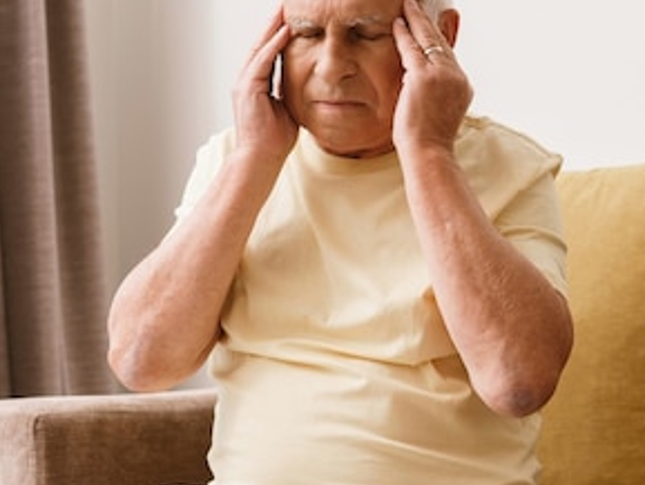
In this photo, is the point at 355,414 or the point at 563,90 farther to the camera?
the point at 563,90

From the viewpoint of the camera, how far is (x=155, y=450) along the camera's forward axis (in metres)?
2.30

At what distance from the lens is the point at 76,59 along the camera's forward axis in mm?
3454

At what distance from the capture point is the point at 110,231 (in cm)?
371

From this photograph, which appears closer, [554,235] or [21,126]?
[554,235]

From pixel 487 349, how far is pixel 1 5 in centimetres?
179

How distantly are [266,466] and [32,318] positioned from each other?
1413 mm

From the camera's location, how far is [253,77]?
81.6 inches

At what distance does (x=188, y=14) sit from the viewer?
11.7 feet

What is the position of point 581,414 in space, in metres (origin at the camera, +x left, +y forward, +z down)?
(-0.33, 2.31, 0.22)

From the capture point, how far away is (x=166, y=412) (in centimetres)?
232

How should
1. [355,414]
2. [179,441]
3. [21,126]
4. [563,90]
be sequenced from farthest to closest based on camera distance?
[21,126]
[563,90]
[179,441]
[355,414]

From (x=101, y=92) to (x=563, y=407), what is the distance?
1644 millimetres

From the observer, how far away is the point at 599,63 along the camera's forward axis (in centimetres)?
276

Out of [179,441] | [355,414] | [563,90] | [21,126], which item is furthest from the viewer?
[21,126]

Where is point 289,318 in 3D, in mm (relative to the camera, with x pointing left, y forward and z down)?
(37, 2032, 84)

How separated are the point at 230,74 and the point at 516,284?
1.68m

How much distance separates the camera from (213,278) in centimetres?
202

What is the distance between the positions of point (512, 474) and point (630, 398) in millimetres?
384

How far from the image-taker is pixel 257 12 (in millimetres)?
3397

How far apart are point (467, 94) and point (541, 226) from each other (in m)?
0.16

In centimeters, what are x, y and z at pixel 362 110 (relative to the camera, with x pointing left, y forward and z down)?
(-4, 204, -15)

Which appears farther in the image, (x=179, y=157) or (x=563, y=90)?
(x=179, y=157)
